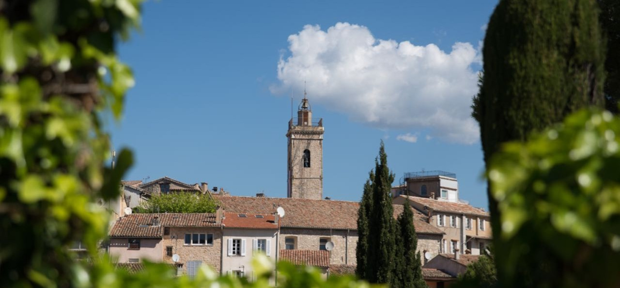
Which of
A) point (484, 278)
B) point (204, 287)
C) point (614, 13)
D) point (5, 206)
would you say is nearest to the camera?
point (5, 206)

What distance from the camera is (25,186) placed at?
212cm

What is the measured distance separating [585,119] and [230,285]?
67.7 inches

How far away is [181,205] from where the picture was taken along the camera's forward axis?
73000 mm

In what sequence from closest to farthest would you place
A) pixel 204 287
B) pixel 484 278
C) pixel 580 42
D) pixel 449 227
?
pixel 204 287 → pixel 580 42 → pixel 484 278 → pixel 449 227

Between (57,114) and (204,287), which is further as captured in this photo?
(204,287)

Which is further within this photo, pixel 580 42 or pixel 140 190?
pixel 140 190

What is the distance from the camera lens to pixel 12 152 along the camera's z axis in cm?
211

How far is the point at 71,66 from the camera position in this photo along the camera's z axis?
241 cm

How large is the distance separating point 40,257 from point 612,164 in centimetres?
204

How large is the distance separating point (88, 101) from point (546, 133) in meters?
1.80

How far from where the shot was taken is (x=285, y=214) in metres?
64.1

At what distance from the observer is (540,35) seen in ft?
17.3

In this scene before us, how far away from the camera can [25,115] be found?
2197 mm

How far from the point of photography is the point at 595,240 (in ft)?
7.58

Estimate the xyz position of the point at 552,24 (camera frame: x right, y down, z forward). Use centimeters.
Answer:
(193, -96, 529)

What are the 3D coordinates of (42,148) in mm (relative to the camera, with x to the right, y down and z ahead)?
(-895, 15, 2217)

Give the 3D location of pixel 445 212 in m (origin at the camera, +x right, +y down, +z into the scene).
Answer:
(14.75, 7.42, 72.19)

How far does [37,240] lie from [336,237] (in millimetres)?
61600

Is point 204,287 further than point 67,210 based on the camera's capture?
Yes

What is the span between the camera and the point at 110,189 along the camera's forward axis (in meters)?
2.46

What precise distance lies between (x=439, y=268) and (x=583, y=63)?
47.8m

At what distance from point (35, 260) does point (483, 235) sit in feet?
261
